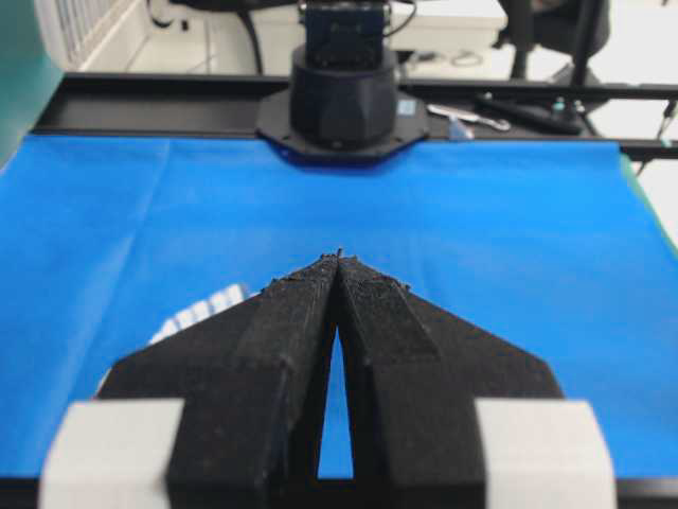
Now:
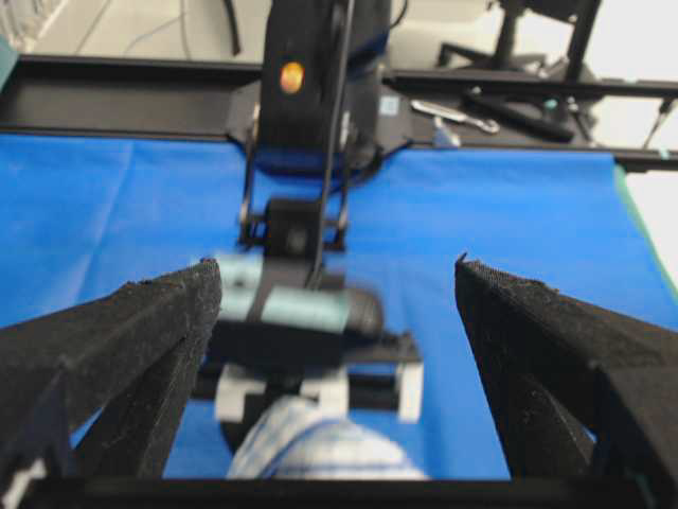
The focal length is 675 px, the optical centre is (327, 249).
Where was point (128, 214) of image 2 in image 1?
[168, 198]
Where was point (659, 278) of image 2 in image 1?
[663, 245]
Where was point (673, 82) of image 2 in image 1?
[673, 84]
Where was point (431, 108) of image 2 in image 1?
[446, 111]
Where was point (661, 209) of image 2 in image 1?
[665, 190]
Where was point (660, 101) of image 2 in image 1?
[664, 103]
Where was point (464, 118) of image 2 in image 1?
[477, 118]
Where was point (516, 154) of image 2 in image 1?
[526, 145]
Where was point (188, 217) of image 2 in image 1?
[222, 200]
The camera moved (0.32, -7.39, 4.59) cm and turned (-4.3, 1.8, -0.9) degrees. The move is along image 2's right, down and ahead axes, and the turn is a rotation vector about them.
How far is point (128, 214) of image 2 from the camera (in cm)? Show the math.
Same point in image 1: (168, 198)
Lens distortion: small
Without the rotation = (168, 198) rotated by (4.3, -1.8, 0.9) degrees = (145, 143)
Disparity in y = 143 - 214 = -71 px
Pixels from centre = 143 - 249 = -106 px
Depth = (focal length * move down - pixels from centre * move ahead) / disparity = (675 * (-7.39) - (-106) * 4.59) / (-71) = (-4988.25 - (-486.54)) / (-71) = -4501.71 / (-71) = 63.4 cm
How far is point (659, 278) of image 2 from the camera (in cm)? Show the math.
Same point in image 1: (663, 245)
Lens distortion: small
Without the rotation = (663, 245) rotated by (4.3, -1.8, 0.9) degrees = (638, 200)
Disparity in y = 200 - 278 = -78 px
Pixels from centre = 200 - 249 = -49 px
Depth = (focal length * move down - pixels from centre * move ahead) / disparity = (675 * (-7.39) - (-49) * 4.59) / (-78) = (-4988.25 - (-224.91)) / (-78) = -4763.34 / (-78) = 61.1 cm
